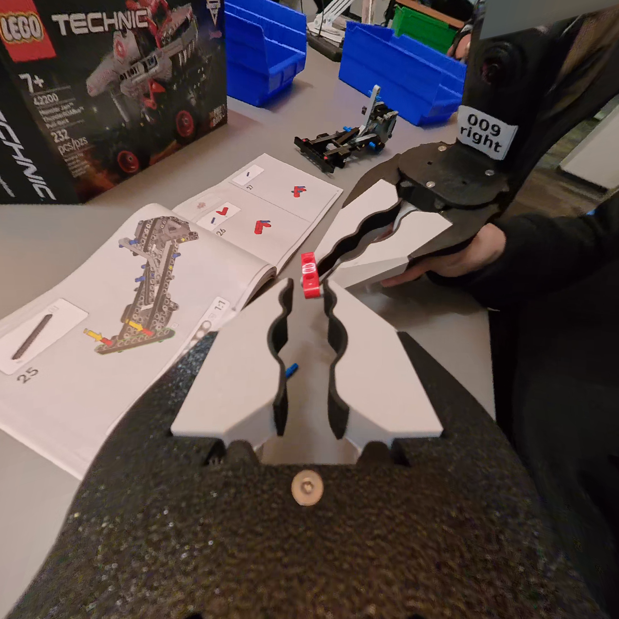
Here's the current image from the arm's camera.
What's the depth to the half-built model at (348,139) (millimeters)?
It's 404 millimeters away.

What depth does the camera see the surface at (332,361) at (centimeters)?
About 21.3 centimeters.

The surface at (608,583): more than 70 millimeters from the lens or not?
yes

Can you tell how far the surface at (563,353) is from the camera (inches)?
Depth: 8.6 inches.

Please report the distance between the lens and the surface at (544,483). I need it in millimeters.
About 184 millimeters.

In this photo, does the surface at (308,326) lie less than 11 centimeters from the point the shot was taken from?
no

